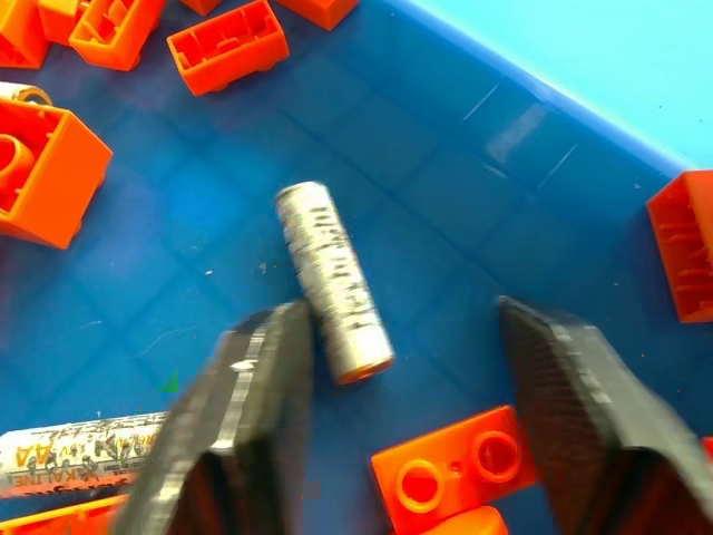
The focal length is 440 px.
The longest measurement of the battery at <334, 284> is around 4.7 cm.
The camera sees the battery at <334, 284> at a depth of 9.7 cm.
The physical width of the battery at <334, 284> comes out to 1.4 cm.
